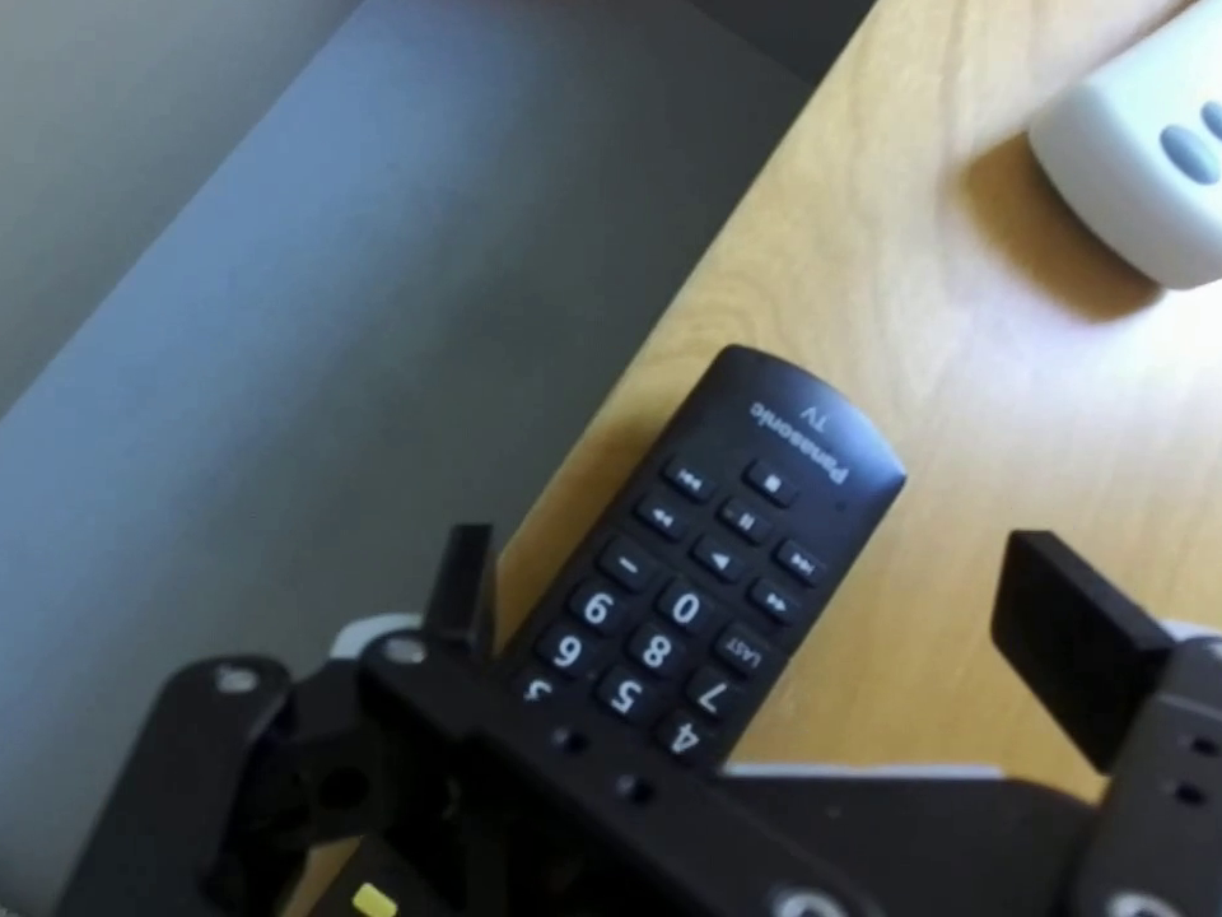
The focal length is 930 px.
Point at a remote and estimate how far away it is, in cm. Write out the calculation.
Location: (662, 632)
Edges: (613, 499), (807, 632)
Apparent size = √((807 - 613)² + (632 - 499)²) = 235 px
Real size ≈ 4.8 cm
Distance from the camera = focal length · real size / apparent size = 930 · 4.8 / 235 = 19.0 cm
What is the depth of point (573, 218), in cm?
46.9
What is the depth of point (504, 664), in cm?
18.5
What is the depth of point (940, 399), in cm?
23.4
